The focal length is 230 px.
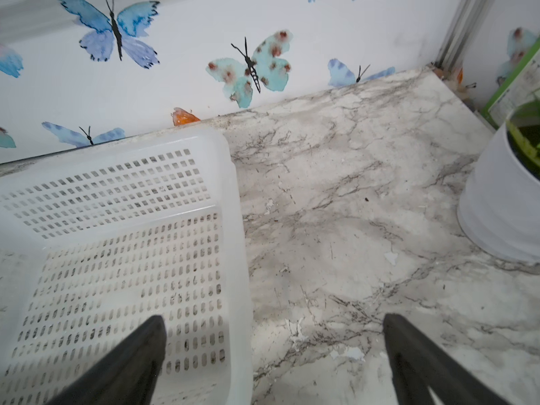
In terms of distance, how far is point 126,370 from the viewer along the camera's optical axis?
0.243ft

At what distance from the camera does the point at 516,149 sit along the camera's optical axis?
0.610 feet

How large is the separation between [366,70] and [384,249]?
319 millimetres

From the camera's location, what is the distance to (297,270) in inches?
10.68

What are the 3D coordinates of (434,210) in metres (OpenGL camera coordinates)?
(0.207, -0.009, -0.286)

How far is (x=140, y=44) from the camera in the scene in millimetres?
344

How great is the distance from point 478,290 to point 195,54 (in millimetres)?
474

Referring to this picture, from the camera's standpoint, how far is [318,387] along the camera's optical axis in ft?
0.705

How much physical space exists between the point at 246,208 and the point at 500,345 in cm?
29.6

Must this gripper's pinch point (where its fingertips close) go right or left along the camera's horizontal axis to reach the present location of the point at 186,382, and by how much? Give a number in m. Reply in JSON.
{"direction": "left", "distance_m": 0.082}

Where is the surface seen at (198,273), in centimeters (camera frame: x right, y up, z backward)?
(-8.8, -8.1, -27.8)

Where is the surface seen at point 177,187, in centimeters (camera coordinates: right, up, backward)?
(-12.3, 1.8, -29.8)

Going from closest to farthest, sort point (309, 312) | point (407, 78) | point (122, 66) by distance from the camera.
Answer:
1. point (309, 312)
2. point (122, 66)
3. point (407, 78)

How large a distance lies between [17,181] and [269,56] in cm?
37.5

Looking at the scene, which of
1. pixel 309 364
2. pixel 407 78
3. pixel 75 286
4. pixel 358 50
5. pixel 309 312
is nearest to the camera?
pixel 309 364

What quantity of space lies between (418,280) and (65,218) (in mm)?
443

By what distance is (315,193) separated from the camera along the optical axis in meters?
0.322

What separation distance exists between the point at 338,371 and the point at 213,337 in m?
0.130

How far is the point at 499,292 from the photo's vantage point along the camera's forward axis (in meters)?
0.234

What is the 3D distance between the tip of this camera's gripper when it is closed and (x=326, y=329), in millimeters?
170

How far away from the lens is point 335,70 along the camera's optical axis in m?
0.411

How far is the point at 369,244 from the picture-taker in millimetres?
276

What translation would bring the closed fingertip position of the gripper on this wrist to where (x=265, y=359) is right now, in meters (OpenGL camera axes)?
(-0.005, -0.098, -0.135)

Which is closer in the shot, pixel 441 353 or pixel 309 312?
pixel 441 353

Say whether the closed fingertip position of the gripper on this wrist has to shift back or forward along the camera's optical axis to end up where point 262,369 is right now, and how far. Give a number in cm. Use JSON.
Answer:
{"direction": "forward", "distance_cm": 13.2}

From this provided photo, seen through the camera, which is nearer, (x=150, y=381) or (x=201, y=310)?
(x=150, y=381)

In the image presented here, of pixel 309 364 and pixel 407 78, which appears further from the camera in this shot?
pixel 407 78
